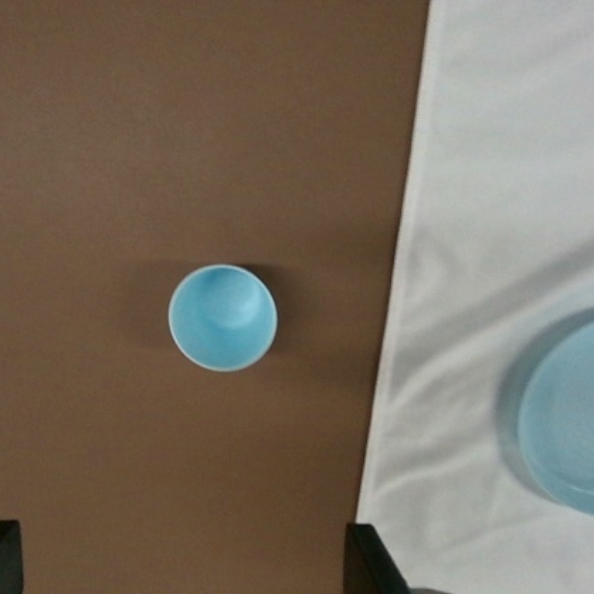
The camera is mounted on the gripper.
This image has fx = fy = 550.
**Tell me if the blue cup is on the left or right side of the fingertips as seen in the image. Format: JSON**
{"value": "right"}

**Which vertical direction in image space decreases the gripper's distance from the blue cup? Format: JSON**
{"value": "up"}

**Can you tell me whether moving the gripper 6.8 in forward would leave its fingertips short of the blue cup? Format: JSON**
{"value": true}

